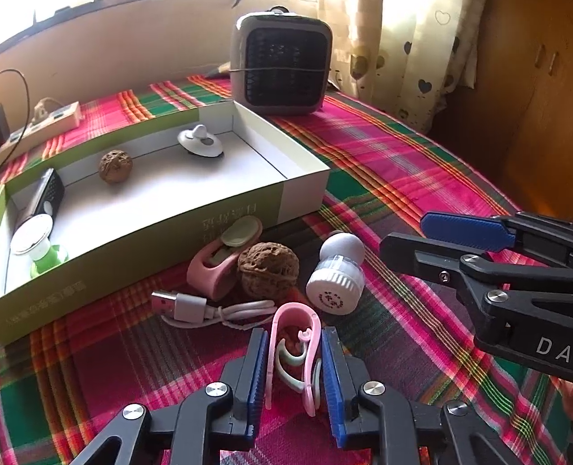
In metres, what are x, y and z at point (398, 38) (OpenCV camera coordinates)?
(0.317, -0.580, 0.614)

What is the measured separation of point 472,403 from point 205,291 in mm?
153

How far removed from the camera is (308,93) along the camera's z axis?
0.301m

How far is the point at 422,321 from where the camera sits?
0.140 metres

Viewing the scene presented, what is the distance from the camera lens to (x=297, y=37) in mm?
251

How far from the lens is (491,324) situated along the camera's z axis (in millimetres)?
60

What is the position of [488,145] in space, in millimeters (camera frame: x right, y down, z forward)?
(674, -319, 724)

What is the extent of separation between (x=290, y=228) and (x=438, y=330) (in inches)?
4.41

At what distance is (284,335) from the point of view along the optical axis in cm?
11.3

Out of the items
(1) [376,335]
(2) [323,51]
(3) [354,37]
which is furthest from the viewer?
(3) [354,37]

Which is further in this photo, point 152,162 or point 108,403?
point 152,162

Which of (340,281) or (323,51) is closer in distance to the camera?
(340,281)

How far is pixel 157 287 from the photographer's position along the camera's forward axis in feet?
0.448

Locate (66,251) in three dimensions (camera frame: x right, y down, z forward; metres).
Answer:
(-0.147, 0.007, 0.142)

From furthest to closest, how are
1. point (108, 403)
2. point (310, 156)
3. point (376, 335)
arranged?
point (310, 156) → point (376, 335) → point (108, 403)

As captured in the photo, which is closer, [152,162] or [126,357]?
[126,357]

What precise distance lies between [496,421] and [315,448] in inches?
4.21

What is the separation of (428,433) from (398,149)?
1.000 feet

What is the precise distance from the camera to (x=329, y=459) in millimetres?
85

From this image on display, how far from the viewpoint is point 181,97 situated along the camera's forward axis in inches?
14.58

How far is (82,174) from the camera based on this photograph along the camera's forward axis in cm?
19.5

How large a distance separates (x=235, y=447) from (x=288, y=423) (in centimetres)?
4.6

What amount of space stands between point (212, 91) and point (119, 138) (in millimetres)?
242
